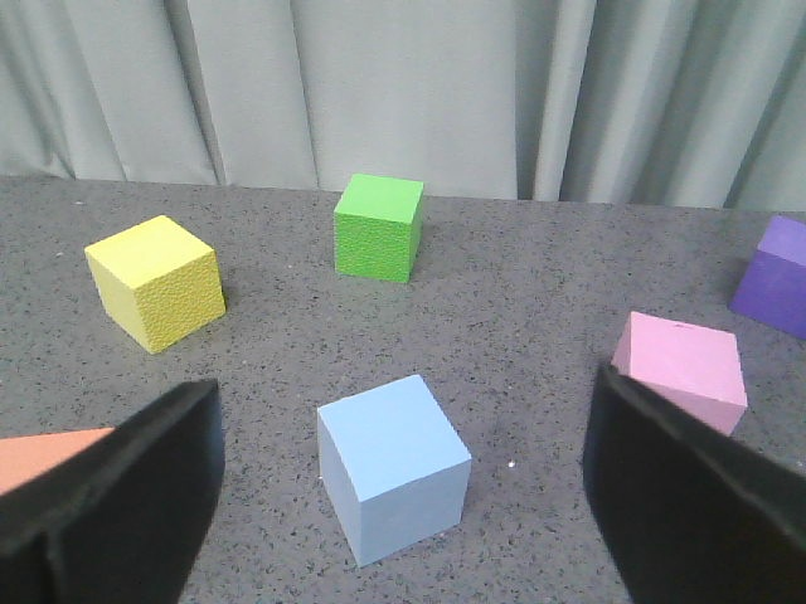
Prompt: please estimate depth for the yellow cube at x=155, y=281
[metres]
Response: 0.397 m

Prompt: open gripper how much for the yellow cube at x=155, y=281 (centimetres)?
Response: 8.8 cm

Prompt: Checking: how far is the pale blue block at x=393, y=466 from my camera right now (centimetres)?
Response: 29.5 cm

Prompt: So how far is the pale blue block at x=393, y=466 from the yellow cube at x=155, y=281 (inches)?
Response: 8.0 in

